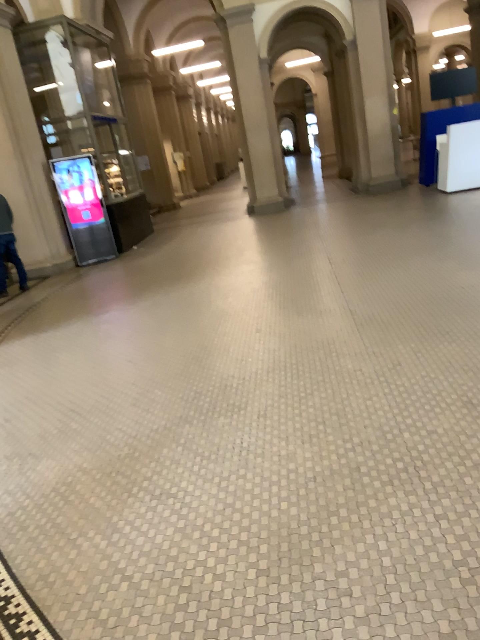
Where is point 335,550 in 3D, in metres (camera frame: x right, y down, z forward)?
(0.34, 0.84, 1.93)

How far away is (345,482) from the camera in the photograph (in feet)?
7.50

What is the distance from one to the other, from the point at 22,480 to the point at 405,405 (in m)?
2.05

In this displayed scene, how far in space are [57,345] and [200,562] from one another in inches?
135

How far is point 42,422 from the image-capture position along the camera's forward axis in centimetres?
345

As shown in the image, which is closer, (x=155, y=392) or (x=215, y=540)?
(x=215, y=540)

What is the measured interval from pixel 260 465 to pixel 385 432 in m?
0.63

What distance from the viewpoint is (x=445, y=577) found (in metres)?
1.74

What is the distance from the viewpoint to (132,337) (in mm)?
4793

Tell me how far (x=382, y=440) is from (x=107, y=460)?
142cm

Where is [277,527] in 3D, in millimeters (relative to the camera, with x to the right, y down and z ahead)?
(144, 824, 2102)

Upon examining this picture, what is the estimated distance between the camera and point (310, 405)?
3006mm

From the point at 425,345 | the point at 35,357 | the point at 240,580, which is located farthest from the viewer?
the point at 35,357

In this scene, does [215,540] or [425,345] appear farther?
[425,345]

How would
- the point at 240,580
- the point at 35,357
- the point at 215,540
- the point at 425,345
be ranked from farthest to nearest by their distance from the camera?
the point at 35,357 → the point at 425,345 → the point at 215,540 → the point at 240,580

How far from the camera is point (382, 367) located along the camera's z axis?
3.30 meters

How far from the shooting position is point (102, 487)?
259 cm

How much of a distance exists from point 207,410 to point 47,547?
120 centimetres

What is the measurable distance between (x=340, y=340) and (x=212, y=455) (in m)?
1.54

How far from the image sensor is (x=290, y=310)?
4695mm

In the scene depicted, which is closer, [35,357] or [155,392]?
[155,392]

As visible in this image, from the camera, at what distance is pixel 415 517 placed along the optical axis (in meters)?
2.01

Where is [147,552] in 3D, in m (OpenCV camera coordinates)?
(-0.37, 0.92, 2.10)
